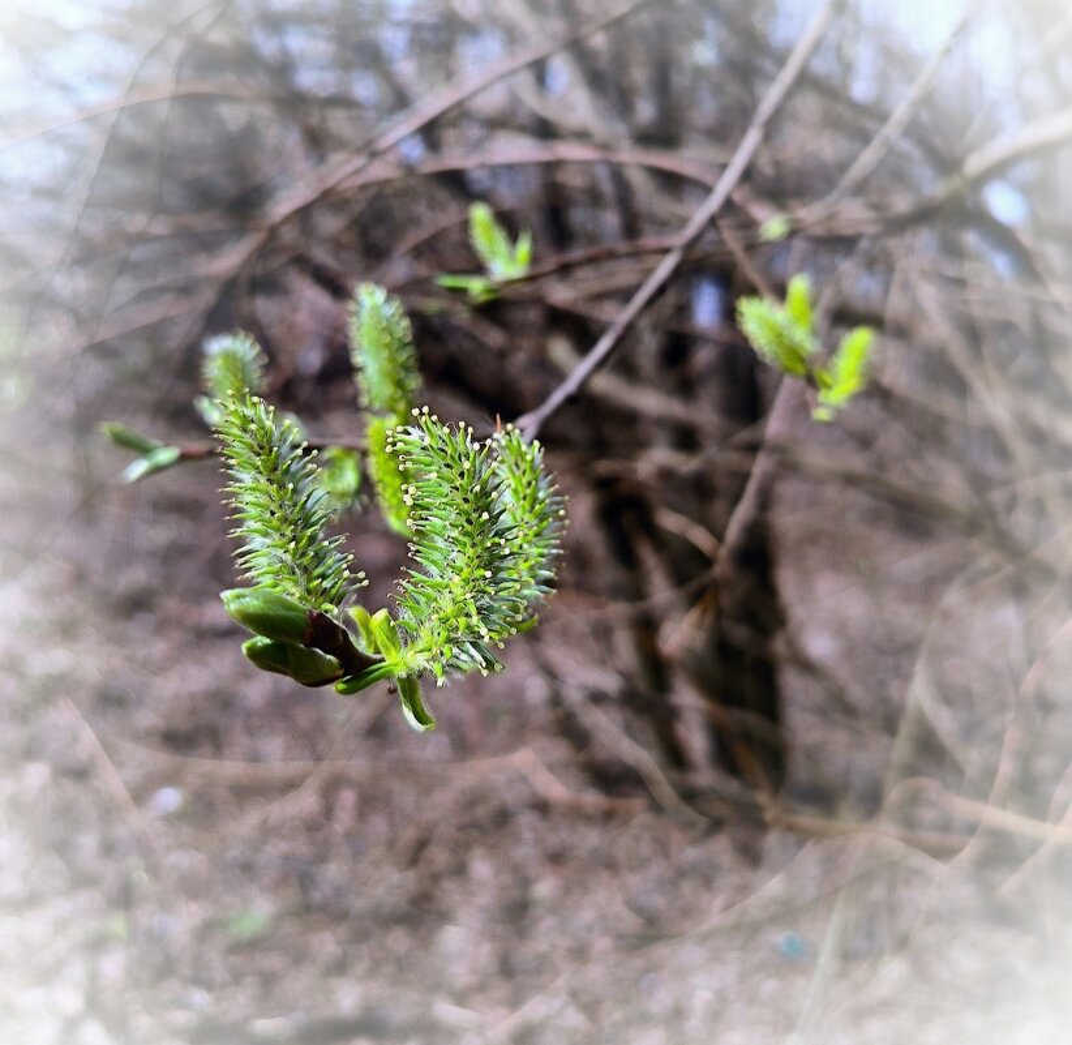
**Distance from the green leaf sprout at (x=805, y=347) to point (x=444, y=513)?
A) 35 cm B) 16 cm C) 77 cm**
B

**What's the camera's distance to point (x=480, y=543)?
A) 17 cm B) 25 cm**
A

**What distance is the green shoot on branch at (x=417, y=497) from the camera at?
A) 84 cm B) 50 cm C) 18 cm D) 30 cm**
C

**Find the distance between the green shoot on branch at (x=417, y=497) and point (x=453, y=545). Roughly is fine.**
1 cm

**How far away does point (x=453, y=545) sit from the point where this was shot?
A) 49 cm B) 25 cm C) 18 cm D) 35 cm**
C

